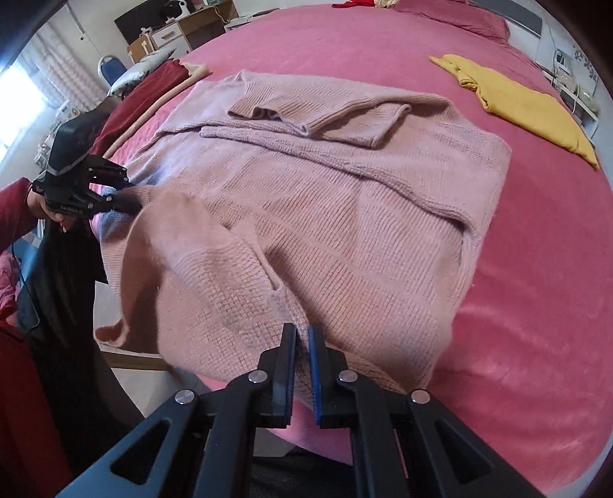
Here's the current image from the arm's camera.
Estimate the distance between the camera and the dark red cloth at x=142, y=100. Answer in inches. Digits only.
15.5
Is the distance from the camera to the spot at x=208, y=407 smaller than the distance from the camera to the spot at x=372, y=135? Return a boolean.
True
The spot at x=132, y=284 or the spot at x=375, y=398, farther from camera?
spot at x=132, y=284
The spot at x=263, y=118 or the spot at x=454, y=256, which one's closer?
spot at x=454, y=256
Please determine how far apart the spot at x=208, y=407 and the dark red cloth at x=142, y=100 are. Answer in inches. Digits only.
27.3
